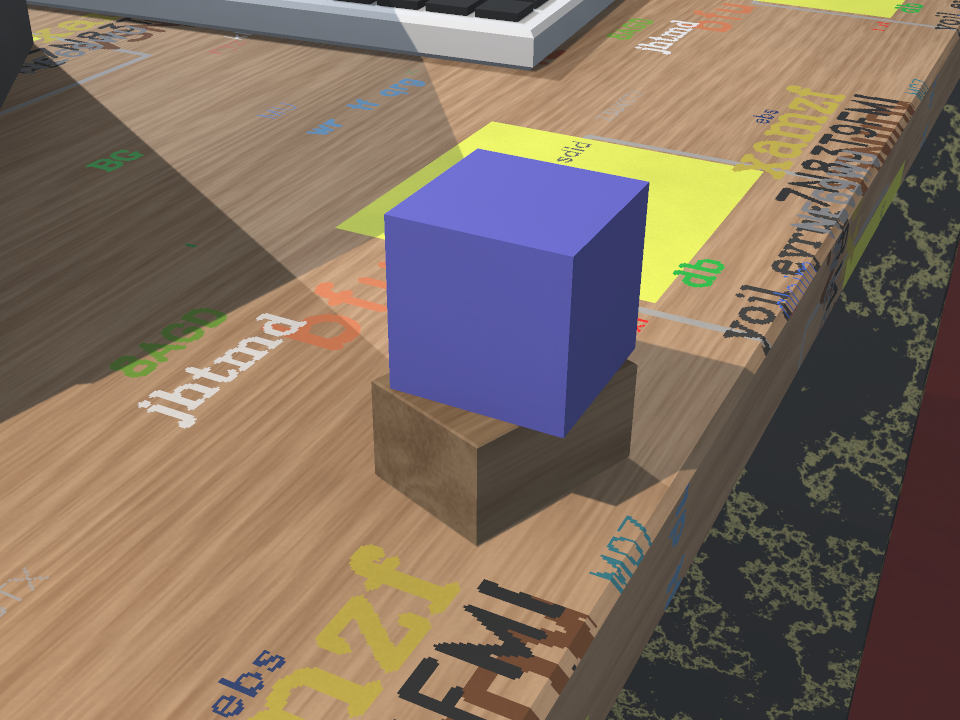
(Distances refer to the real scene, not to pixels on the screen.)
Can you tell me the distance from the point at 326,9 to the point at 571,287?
0.954ft

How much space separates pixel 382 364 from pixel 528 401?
65mm

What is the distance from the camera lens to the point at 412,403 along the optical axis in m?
0.20

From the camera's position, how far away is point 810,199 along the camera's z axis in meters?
0.33

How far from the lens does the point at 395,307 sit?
0.20m

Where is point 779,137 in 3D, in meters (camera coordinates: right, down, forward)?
(0.090, -0.067, 0.366)

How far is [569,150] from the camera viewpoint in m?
0.35

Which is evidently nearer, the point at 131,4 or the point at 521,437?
the point at 521,437

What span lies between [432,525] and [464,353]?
3.2cm

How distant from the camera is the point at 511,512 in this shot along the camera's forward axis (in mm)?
203

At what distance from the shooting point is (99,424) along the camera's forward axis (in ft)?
0.76

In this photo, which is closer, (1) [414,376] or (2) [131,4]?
(1) [414,376]

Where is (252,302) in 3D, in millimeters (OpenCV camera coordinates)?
(-51, -13, 273)

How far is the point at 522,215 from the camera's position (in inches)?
7.40

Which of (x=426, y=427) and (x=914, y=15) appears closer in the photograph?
(x=426, y=427)

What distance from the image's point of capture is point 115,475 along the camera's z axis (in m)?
0.22
